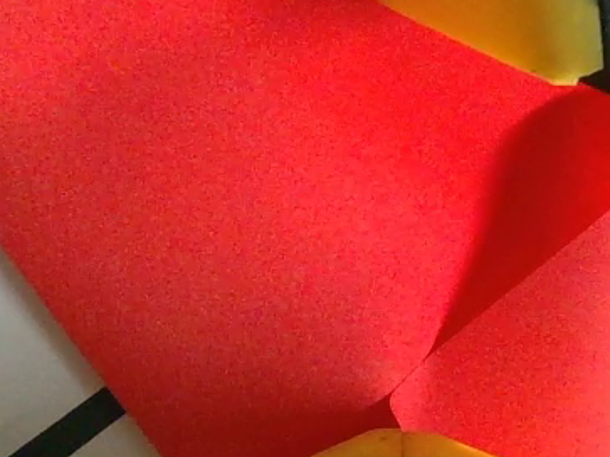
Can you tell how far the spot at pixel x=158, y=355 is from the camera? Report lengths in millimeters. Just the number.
80

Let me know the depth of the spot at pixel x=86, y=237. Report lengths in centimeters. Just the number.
7.7

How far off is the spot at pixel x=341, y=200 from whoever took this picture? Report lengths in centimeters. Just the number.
9.3

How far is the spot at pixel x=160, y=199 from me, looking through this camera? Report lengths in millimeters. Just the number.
81

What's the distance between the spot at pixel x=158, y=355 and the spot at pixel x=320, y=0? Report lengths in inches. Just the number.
2.0

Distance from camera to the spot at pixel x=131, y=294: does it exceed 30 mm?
yes

